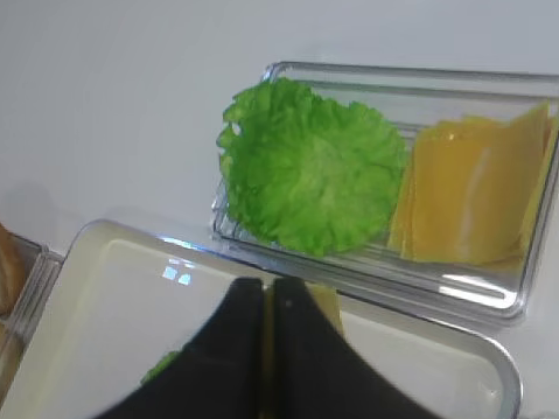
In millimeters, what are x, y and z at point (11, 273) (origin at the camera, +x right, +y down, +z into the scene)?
(-226, 54, 480)

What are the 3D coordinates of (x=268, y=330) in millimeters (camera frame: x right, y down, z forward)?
(-2, 23, 110)

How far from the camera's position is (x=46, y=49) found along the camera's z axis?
25.90 inches

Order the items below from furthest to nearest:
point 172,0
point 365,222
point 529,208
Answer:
1. point 172,0
2. point 365,222
3. point 529,208

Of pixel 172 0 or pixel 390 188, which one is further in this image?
pixel 172 0

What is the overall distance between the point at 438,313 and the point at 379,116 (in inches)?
5.41

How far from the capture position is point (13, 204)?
587mm

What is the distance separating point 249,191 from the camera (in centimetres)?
37.5

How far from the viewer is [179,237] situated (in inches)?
18.77

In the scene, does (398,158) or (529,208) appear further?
(398,158)

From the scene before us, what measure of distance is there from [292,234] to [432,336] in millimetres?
109

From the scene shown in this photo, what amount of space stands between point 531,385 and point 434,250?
9.2 centimetres

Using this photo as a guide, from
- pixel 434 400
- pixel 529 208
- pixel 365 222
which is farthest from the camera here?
pixel 365 222

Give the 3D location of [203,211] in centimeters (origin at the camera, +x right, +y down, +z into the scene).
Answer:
(-6.4, 0.2, 47.5)

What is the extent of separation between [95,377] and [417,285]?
27.5cm

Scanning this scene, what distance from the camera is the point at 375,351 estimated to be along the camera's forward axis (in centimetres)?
37.2

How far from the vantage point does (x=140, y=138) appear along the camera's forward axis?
53.9 centimetres

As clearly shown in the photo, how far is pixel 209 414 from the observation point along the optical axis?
0.217ft

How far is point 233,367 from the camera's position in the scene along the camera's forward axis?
8.0 centimetres

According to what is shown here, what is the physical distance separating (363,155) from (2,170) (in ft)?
1.386

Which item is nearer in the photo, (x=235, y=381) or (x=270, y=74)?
(x=235, y=381)

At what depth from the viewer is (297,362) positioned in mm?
83

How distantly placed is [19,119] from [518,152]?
0.534 meters
